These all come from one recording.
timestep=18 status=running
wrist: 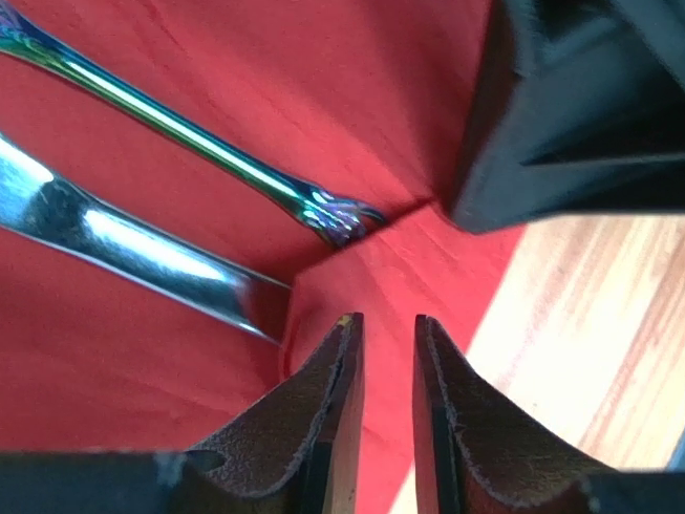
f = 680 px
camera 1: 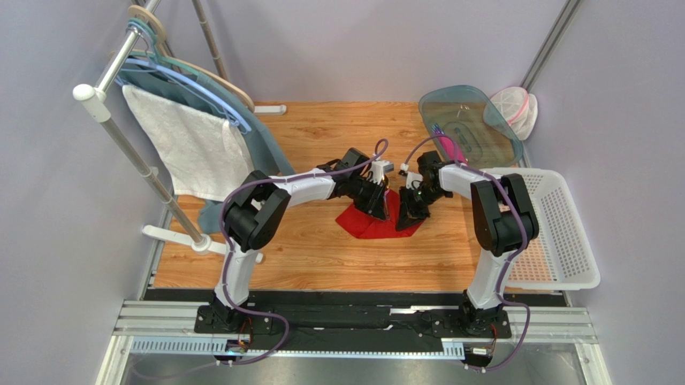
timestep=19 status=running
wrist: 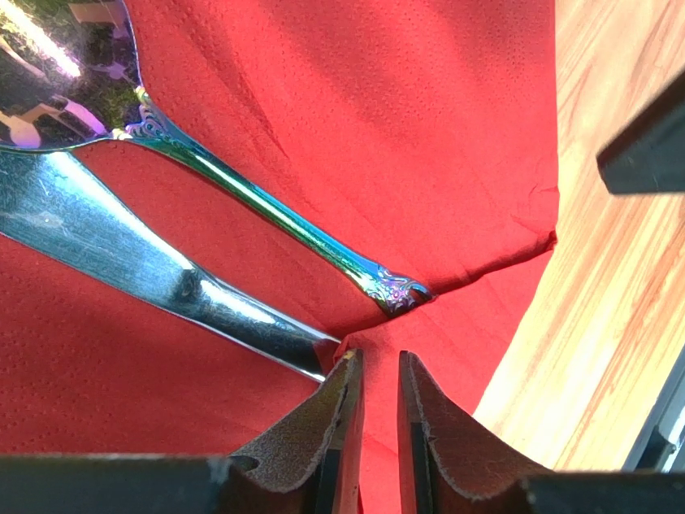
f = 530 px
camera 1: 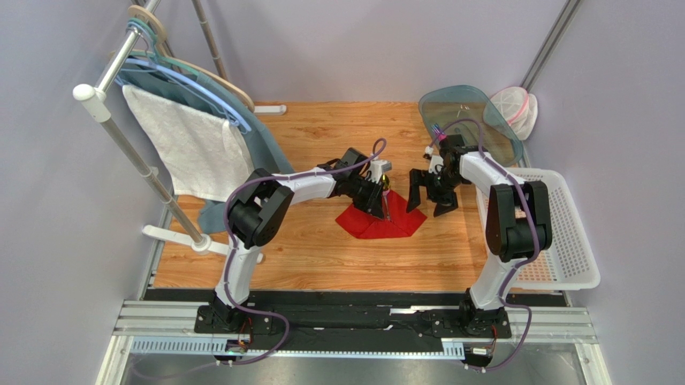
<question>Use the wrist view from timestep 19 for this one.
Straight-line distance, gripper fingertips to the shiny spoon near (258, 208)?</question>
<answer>54 mm, roughly.</answer>
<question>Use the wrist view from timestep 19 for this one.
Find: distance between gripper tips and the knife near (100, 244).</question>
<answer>77 mm away.</answer>
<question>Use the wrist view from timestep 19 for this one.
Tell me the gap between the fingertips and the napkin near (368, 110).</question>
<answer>That's about 70 mm.</answer>
